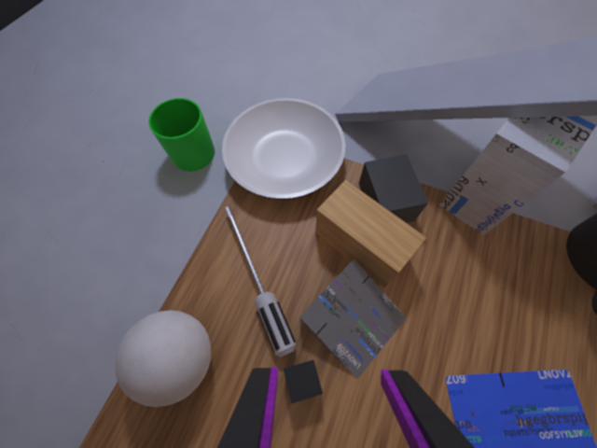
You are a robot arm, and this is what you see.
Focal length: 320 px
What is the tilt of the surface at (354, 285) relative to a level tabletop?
about 24 degrees
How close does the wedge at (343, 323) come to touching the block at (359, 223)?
about 0.6 cm
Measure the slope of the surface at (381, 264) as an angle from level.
about 89 degrees
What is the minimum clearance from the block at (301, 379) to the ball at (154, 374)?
about 4.8 cm
